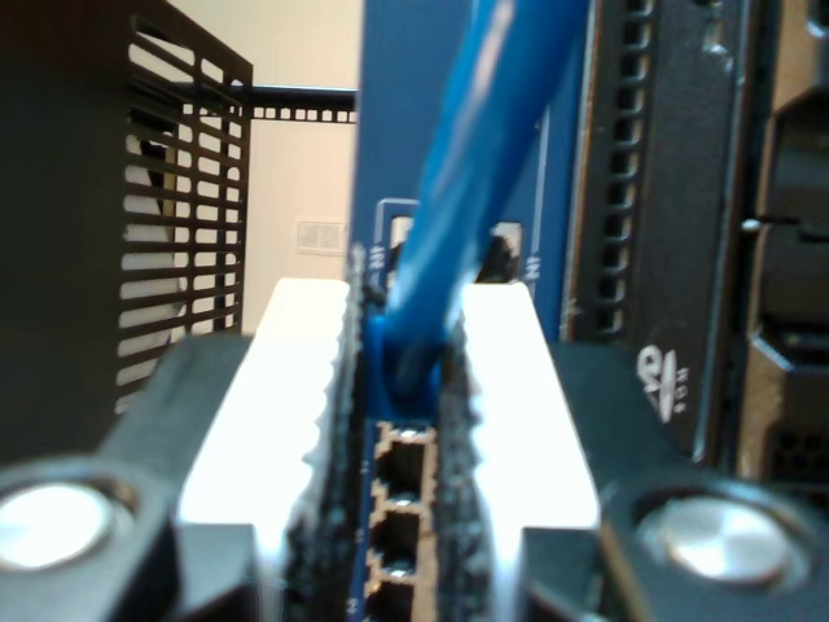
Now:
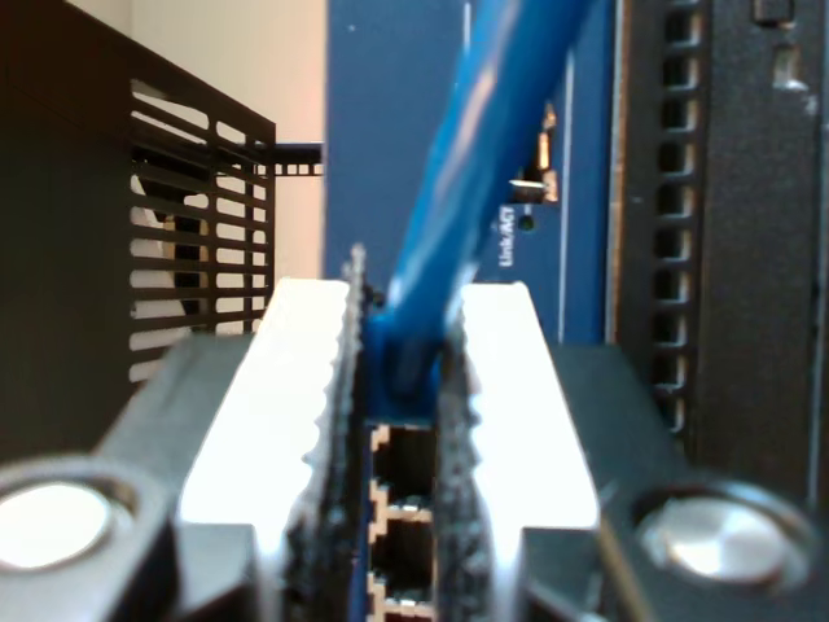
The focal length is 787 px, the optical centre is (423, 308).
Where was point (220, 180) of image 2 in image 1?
[203, 117]
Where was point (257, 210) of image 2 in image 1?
[232, 147]
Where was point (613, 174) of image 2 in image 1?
[581, 111]
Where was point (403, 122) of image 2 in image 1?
[420, 62]
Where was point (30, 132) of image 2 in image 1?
[44, 57]
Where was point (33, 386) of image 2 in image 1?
[39, 293]
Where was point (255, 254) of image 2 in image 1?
[229, 189]
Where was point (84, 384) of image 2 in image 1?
[82, 296]
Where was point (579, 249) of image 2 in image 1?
[552, 169]
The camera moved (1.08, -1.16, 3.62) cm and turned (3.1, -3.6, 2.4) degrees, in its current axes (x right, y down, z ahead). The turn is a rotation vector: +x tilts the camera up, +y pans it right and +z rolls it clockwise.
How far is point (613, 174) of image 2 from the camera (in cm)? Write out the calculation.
Match in image 1: (581, 111)
Lens distortion: small
Without the rotation = (581, 111) rotated by (-3.1, 3.6, -2.4) degrees = (623, 146)
Parallax in y = 146 - 174 = -28 px
Pixels from centre = 146 - 308 = -162 px
Depth = (focal length * move down - pixels from centre * move ahead) / parallax = (787 * (-1.16) - (-162) * 3.62) / (-28) = (-912.92 - (-586.44)) / (-28) = -326.48 / (-28) = 11.7 cm
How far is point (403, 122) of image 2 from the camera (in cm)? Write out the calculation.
Match in image 1: (420, 62)
Lens distortion: small
Without the rotation = (420, 62) rotated by (-3.1, 3.6, -2.4) degrees = (460, 107)
Parallax in x = 460 - 403 = 57 px
Pixels from centre = 460 - 423 = 37 px
Depth = (focal length * move right - pixels from centre * move ahead) / parallax = (787 * 1.08 - 37 * 3.62) / 57 = (849.96 - 133.94) / 57 = 716.02 / 57 = 12.6 cm
